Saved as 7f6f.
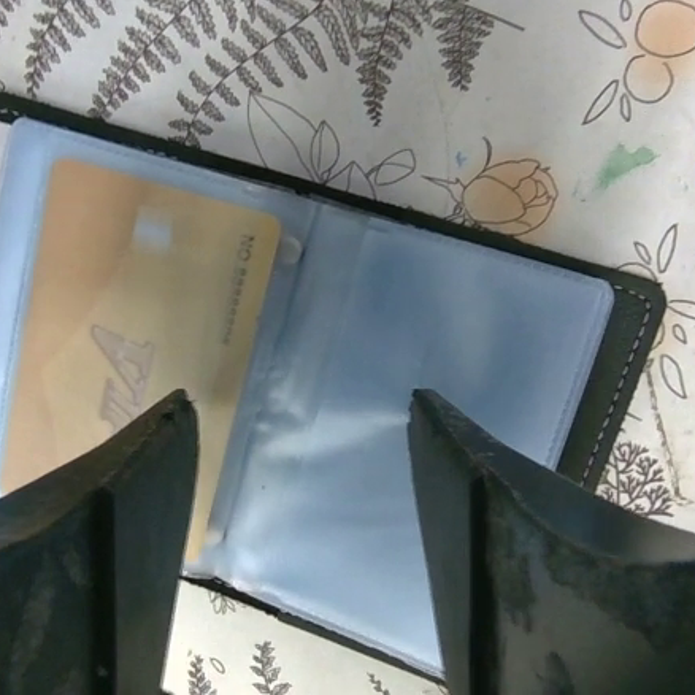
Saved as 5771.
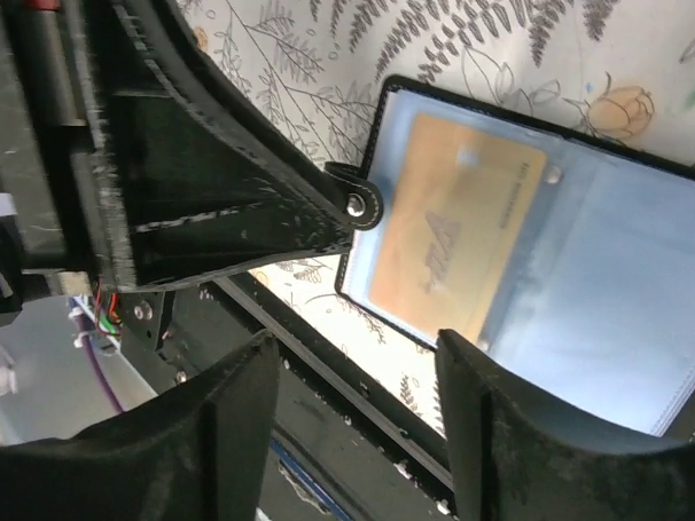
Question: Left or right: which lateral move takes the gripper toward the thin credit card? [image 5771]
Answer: right

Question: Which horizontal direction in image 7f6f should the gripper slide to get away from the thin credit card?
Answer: right

